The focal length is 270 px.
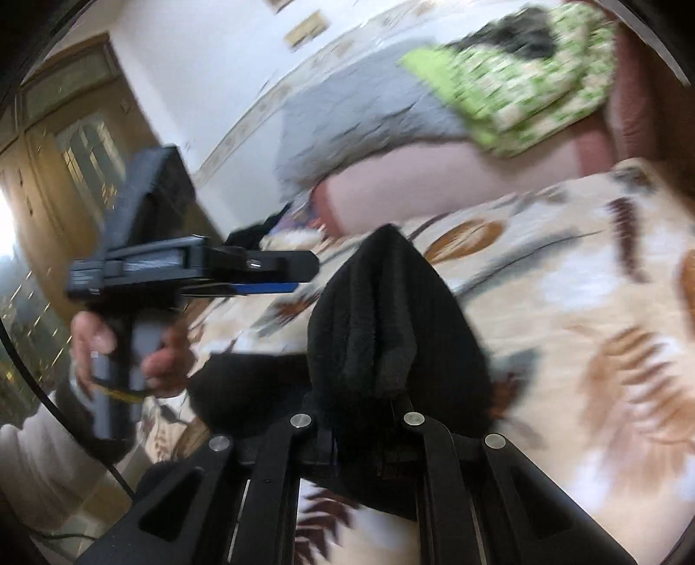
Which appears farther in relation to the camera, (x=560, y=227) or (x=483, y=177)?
(x=483, y=177)

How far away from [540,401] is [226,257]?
0.239m

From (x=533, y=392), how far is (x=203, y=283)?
0.245 meters

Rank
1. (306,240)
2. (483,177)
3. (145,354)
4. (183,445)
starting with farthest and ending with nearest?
(306,240)
(483,177)
(183,445)
(145,354)

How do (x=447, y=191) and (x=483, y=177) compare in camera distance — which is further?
(x=447, y=191)

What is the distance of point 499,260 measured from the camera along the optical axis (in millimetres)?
316

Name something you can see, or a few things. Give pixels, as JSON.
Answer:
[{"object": "wooden door", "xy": [65, 144]}, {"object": "black pants", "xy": [382, 322]}]

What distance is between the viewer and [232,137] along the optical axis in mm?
988

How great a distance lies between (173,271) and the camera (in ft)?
0.373

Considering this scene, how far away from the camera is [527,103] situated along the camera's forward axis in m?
0.285

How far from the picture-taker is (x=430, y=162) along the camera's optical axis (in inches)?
20.30

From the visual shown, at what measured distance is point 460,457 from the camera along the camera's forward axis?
0.066 meters

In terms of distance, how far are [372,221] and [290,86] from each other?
2.139 feet

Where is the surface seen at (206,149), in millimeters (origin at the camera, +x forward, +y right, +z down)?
(1091, -783, -793)

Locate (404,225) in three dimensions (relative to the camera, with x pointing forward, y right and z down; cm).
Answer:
(57.7, 11.3, -16.6)

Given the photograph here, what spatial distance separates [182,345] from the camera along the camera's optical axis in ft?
0.531

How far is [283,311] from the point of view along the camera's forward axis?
1.663 ft

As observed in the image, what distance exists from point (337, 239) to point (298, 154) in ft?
0.885
